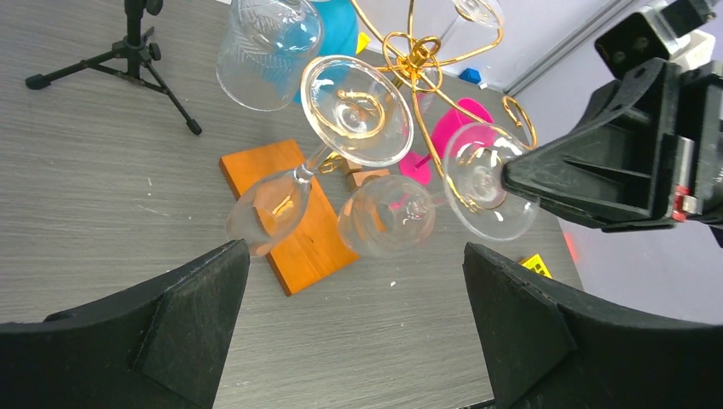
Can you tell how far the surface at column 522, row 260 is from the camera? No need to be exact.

756 millimeters

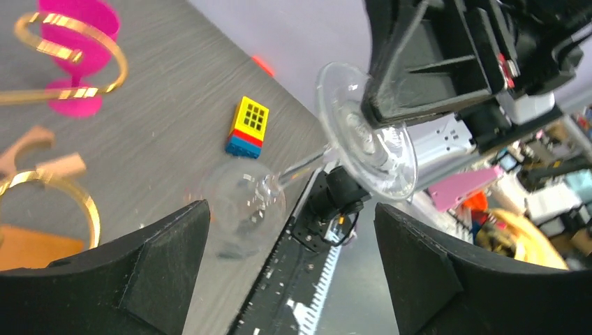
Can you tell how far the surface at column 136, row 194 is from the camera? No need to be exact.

460 millimeters

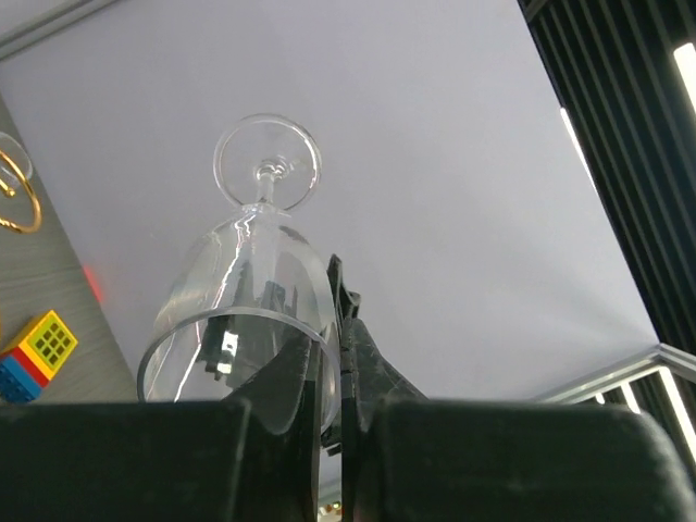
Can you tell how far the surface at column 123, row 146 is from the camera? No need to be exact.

867 millimeters

